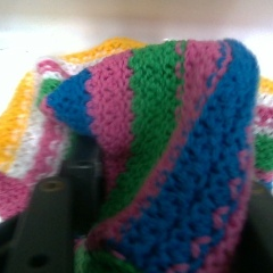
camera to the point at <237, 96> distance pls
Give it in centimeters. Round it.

Approximately 7 centimeters

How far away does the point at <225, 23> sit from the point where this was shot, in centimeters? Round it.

Approximately 13 centimeters

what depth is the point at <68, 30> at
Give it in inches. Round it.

Approximately 4 inches

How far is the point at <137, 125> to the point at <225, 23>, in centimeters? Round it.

Approximately 9 centimeters

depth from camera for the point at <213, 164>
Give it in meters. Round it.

Approximately 0.06 meters

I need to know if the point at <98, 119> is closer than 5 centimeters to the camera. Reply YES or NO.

NO

